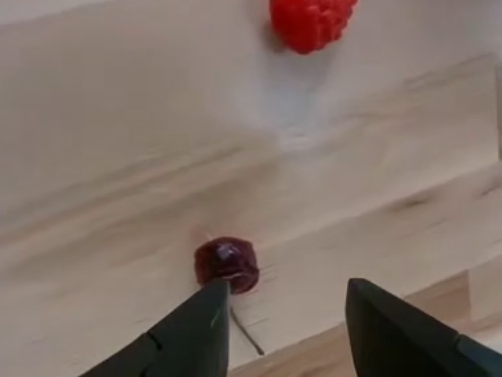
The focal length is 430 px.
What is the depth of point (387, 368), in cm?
8.1
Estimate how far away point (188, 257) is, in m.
0.148
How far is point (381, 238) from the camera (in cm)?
17.0
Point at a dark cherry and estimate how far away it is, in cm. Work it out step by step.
Pixel: (224, 257)
Opposite edges: (195, 265), (257, 265)
Span in the image = 257 - 195 = 62 px
Real span ≈ 2.0 cm
Depth = focal length · real span / span in the image = 430 · 2.0 / 62 = 13.9 cm
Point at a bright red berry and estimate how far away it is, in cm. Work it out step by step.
Pixel: (311, 6)
Opposite edges: (271, 17), (350, 17)
Span in the image = 350 - 271 = 79 px
Real span ≈ 2.3 cm
Depth = focal length · real span / span in the image = 430 · 2.3 / 79 = 12.5 cm
